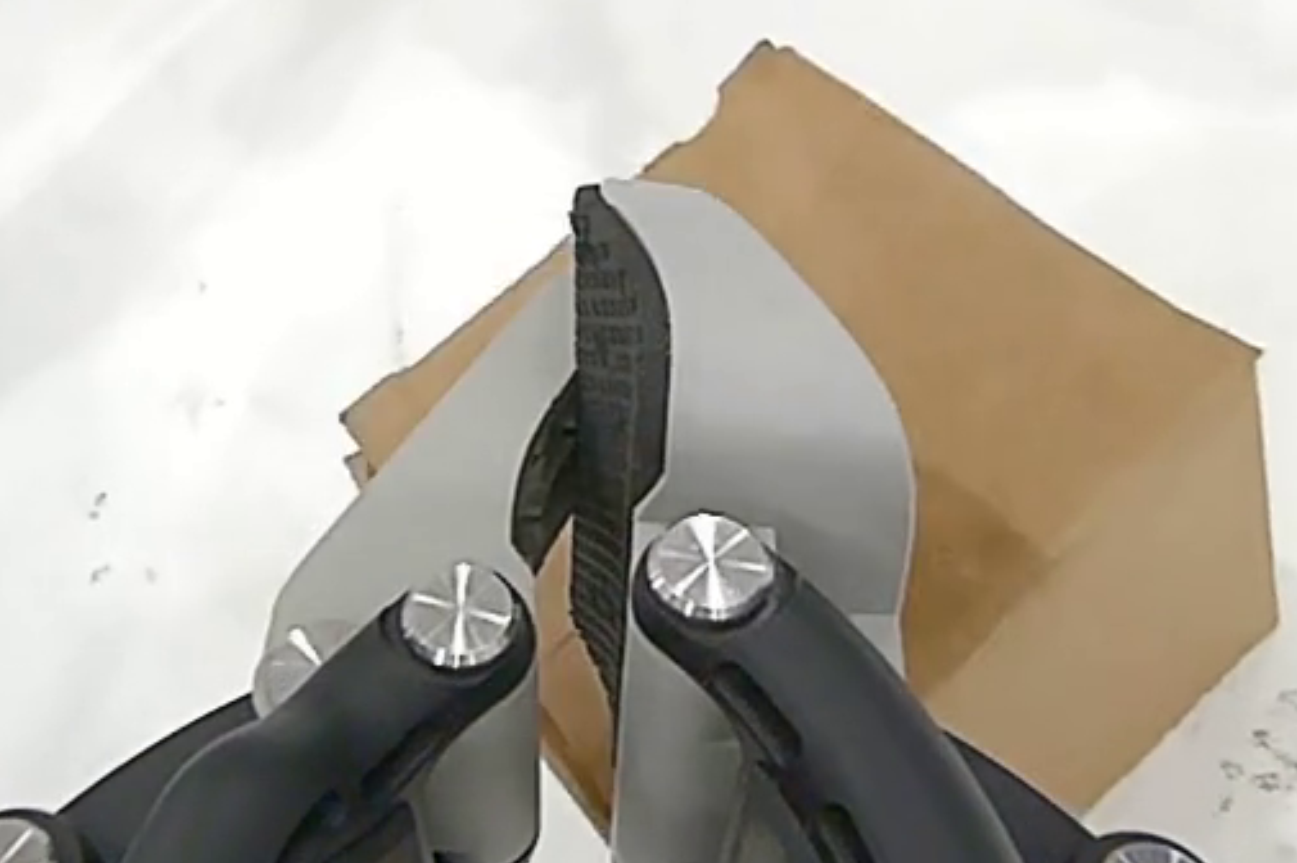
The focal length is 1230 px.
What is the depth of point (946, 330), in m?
0.14
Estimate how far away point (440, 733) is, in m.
0.08
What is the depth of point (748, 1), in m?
0.30
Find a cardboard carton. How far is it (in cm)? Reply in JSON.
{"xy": [1090, 450], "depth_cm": 12.2}
